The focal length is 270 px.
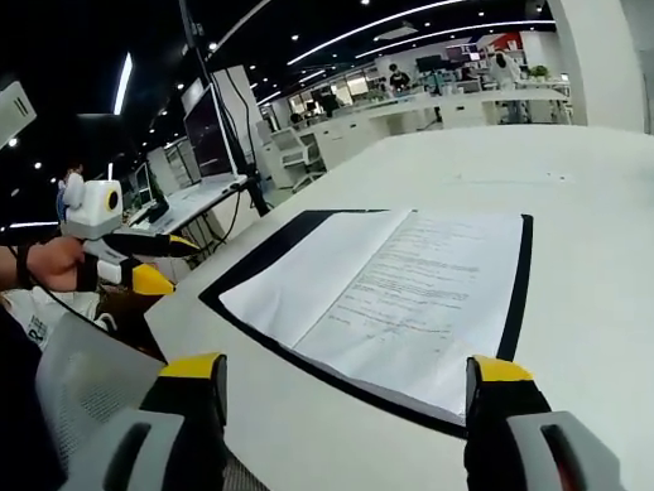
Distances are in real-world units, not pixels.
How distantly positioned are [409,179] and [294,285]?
1.247ft

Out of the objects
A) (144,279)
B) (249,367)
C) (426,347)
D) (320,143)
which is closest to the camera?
(426,347)

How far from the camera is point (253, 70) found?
460.4cm

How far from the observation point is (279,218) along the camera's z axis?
26.04 inches

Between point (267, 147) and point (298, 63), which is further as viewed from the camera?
point (298, 63)

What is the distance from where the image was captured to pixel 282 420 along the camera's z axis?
0.200m

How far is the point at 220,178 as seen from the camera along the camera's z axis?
0.665 meters

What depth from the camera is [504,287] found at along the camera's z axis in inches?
8.78

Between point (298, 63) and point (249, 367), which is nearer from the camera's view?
point (249, 367)

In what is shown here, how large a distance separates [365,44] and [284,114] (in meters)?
2.455

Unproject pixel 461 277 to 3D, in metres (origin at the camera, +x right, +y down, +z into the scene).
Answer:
(0.145, 0.034, 0.262)

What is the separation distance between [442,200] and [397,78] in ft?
18.104

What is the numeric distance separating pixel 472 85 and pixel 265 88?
159.20 inches

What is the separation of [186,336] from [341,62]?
619.2cm

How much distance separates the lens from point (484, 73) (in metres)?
3.197

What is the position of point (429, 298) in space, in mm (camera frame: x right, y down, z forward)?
(105, 54, 255)

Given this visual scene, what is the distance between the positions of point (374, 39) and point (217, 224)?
546.2 cm

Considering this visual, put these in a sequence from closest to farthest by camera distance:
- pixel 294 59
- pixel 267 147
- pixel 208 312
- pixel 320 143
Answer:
pixel 208 312 < pixel 320 143 < pixel 267 147 < pixel 294 59

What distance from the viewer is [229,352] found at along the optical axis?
301mm

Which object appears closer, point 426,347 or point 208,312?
point 426,347

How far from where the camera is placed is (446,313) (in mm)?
228

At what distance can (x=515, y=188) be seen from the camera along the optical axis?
0.385 metres

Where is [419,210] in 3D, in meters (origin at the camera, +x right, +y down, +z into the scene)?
(0.153, -0.059, 0.421)
